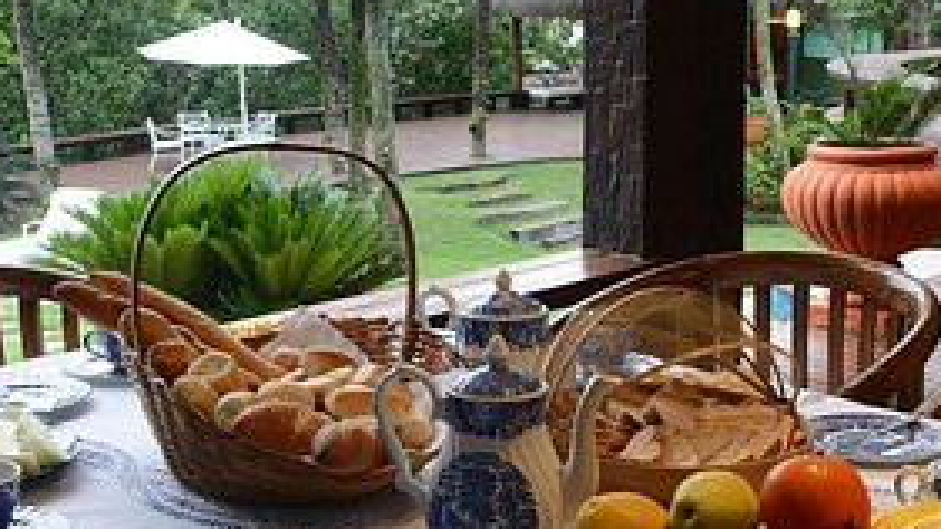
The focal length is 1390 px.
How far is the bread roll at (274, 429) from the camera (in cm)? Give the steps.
Edges: (240, 414), (316, 436)
Physical span ≈ 8.3 cm
Apparent span = √((316 - 240)² + (436 - 414)²) = 79 px
Depth = focal length · physical span / apparent span = 1390 · 8.3 / 79 = 146.0 cm
